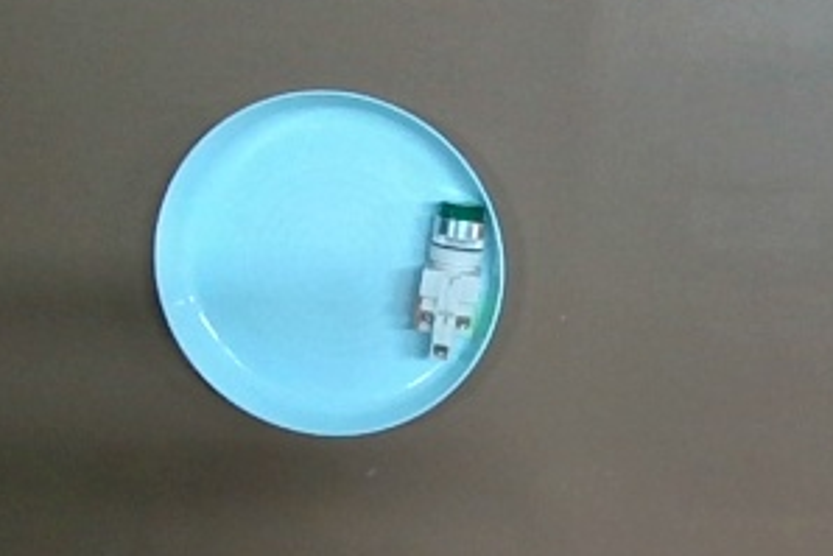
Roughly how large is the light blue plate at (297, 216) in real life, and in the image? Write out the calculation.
True size ≈ 18.5 cm
Opposite edges: (155, 262), (501, 262)
Size in the image = 501 - 155 = 346 px
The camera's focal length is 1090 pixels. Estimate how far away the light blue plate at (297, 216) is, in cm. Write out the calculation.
Depth = focal length * true size / size in the image = 1090 * 18.5 / 346 = 58.3 cm
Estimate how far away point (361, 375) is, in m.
0.599
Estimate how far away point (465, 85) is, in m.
0.568
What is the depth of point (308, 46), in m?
0.563
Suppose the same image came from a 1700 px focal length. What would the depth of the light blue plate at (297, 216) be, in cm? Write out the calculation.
Depth = focal length * true size / size in the image = 1700 * 18.5 / 346 = 90.9 cm
